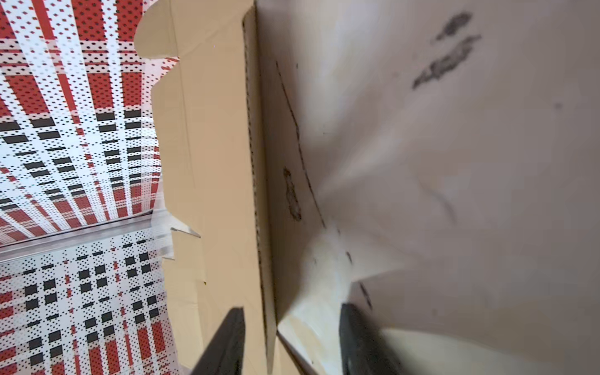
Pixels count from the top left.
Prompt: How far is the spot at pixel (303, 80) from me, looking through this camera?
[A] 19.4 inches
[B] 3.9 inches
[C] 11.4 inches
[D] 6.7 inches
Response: [B] 3.9 inches

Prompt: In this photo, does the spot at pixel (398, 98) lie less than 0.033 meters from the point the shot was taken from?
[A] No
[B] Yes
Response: [A] No

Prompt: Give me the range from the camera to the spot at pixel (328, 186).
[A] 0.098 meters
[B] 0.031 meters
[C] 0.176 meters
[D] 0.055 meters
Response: [A] 0.098 meters

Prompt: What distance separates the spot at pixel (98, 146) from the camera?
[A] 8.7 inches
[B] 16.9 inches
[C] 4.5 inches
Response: [B] 16.9 inches

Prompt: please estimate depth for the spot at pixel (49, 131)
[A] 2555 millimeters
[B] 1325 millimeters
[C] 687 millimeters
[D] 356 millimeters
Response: [D] 356 millimeters

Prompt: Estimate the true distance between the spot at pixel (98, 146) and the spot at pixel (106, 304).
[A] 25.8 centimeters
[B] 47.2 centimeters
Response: [B] 47.2 centimeters

